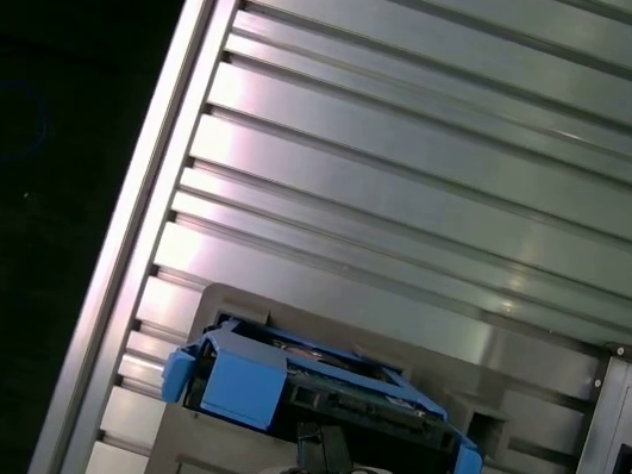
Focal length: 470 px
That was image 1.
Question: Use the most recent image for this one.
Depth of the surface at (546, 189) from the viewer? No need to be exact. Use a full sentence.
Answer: The distance from the camera to the surface at (546, 189) is 34 centimetres.

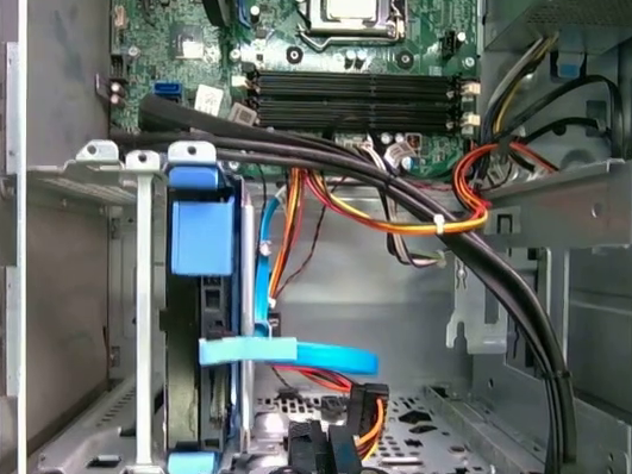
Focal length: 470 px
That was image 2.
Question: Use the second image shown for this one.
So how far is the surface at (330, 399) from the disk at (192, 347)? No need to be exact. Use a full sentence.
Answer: Between the surface at (330, 399) and the disk at (192, 347), the distance is 15 centimetres.

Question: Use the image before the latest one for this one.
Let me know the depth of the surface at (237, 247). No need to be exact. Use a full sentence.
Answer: The image puts the surface at (237, 247) at a depth of 33 centimetres.

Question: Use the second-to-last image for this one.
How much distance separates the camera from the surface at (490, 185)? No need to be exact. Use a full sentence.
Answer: The distance from the camera to the surface at (490, 185) is 34 centimetres.

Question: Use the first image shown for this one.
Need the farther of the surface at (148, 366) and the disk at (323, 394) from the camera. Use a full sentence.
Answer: Measured from the camera, the farther of the surface at (148, 366) and the disk at (323, 394) is the surface at (148, 366).

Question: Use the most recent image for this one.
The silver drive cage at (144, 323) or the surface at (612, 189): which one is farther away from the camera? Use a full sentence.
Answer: Of the two, the silver drive cage at (144, 323) and the surface at (612, 189), the farther is the surface at (612, 189).

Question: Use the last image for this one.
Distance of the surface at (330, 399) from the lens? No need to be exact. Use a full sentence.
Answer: The surface at (330, 399) appears at a camera distance of 30 centimetres.

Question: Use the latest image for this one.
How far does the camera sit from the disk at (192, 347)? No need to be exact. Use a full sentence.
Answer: Seen from the camera, the disk at (192, 347) lies at a depth of 17 centimetres.

